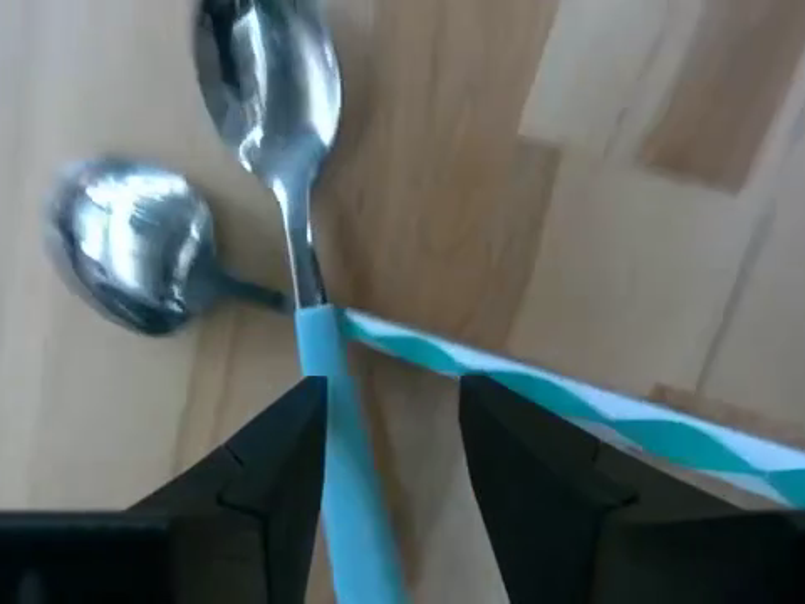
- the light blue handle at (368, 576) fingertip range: 3.6 cm
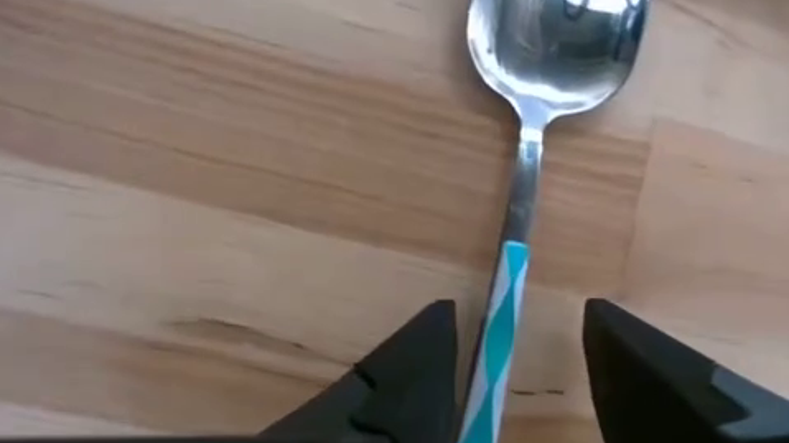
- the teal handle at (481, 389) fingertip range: 1.6 cm
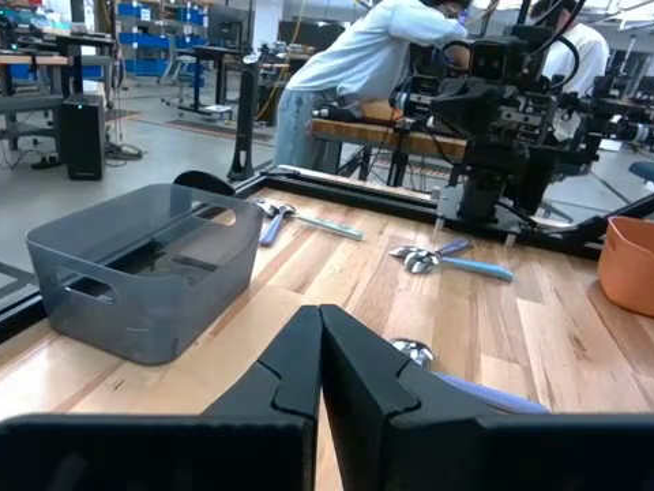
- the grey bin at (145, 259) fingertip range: 41.1 cm
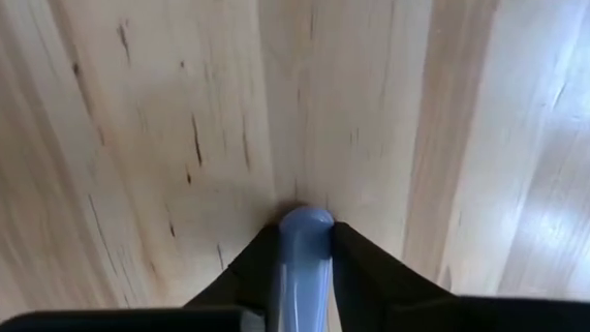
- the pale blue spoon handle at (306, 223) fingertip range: 0.7 cm
